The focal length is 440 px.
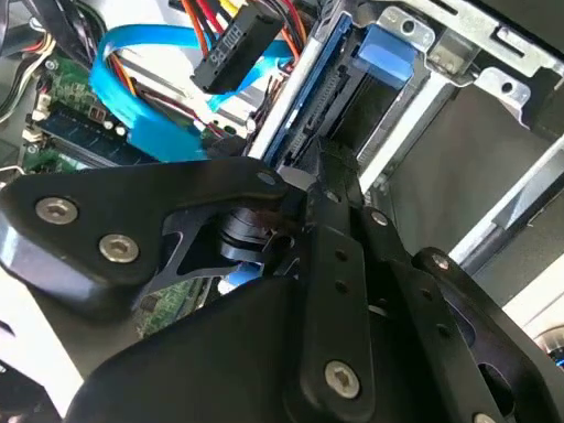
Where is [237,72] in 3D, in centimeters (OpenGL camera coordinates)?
(-1.1, 3.4, -10.6)

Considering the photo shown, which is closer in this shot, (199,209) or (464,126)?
(199,209)

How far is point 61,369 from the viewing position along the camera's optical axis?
0.069m

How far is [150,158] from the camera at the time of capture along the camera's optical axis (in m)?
0.307

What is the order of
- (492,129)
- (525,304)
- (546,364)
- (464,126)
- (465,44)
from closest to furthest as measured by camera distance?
(546,364), (465,44), (492,129), (464,126), (525,304)

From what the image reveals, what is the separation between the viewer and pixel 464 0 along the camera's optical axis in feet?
0.348

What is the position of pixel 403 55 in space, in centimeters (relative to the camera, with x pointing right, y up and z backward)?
(3.6, 4.6, -12.5)

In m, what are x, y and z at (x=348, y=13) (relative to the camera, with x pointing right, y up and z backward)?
(0.021, 0.062, -0.134)

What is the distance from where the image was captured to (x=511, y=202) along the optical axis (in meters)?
0.139

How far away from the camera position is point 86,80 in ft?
0.974

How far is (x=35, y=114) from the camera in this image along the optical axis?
29.1 cm

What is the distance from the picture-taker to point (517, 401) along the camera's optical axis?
0.096m

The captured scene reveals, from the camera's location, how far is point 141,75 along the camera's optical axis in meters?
0.306

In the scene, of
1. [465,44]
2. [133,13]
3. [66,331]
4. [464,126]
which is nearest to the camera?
[66,331]

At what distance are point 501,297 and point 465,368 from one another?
84mm

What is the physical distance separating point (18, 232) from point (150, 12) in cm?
25.6

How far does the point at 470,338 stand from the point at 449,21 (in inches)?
3.23

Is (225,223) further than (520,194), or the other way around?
(520,194)

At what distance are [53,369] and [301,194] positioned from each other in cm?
7.4

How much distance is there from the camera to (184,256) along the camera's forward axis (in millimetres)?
110

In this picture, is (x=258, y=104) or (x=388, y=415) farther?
(x=258, y=104)

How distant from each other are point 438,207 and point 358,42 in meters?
0.117
